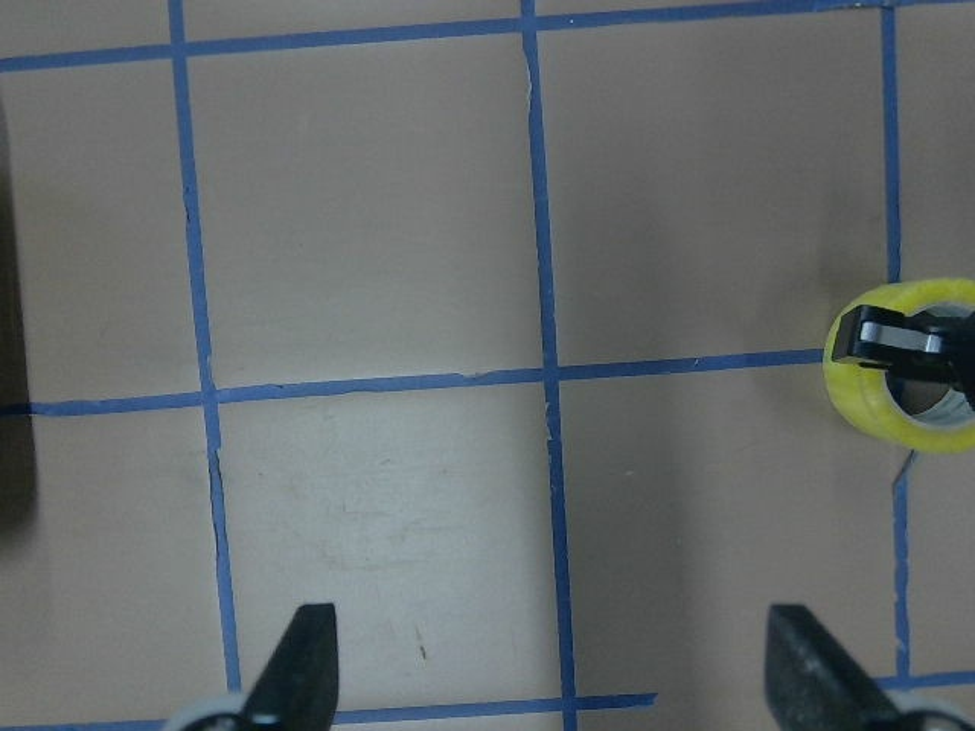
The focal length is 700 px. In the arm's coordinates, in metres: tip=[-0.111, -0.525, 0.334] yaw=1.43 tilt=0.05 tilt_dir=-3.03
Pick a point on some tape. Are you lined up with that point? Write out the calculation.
Tape: at (858, 389)
Where the gripper would land: (516, 424)
Offset right in the image ~ 0.218 m
Offset up in the image ~ 0.025 m
Image right, in the arm's axes = (cos(yaw), sin(yaw)) = (cos(1.43), sin(1.43)) = (0.140, 0.990)
Image up, in the arm's axes = (-sin(yaw), cos(yaw)) = (-0.990, 0.140)
Move = offset right * image right + offset up * image up = 0.218 * (0.140, 0.990) + 0.025 * (-0.990, 0.140) = (0.006, 0.219) m
Goal = tip + move = (-0.111, -0.525) + (0.006, 0.219) = (-0.105, -0.306) m
Distance to move = sqrt(0.006**2 + 0.219**2) = 0.219 m
Lined up (within 0.02 m)? 0.219 >= 0.02, so no
